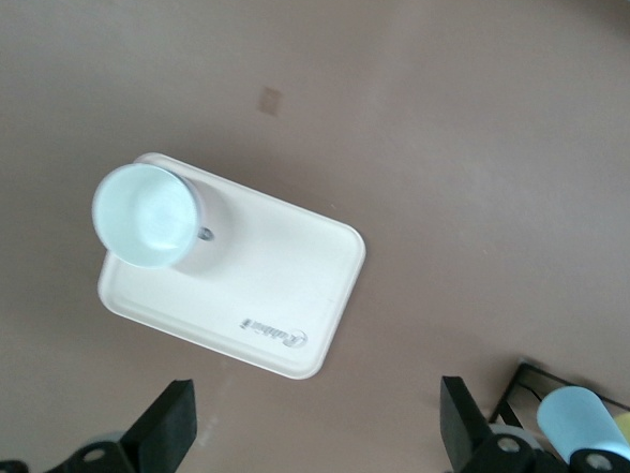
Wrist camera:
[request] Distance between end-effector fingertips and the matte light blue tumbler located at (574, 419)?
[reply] ~397 mm
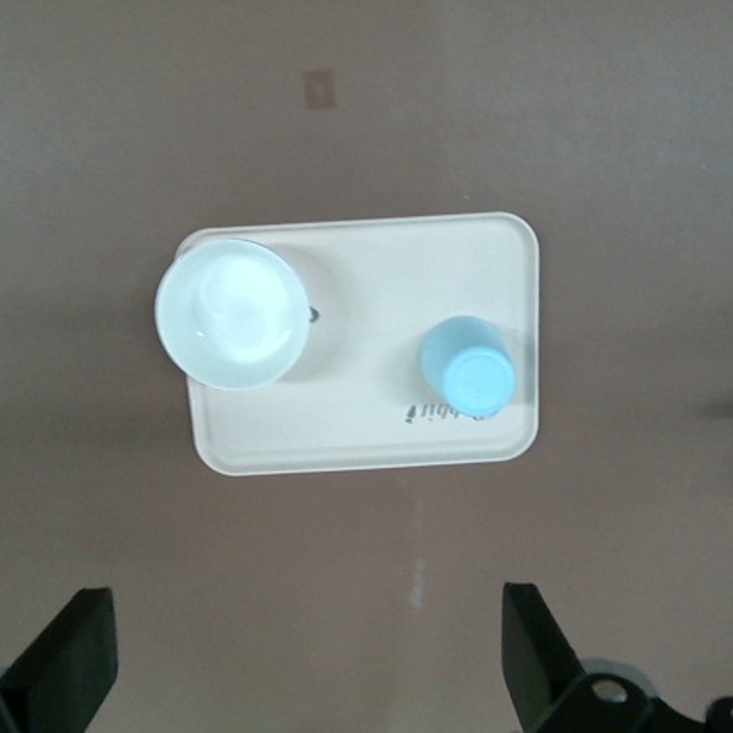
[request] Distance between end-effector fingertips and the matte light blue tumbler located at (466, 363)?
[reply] ~342 mm
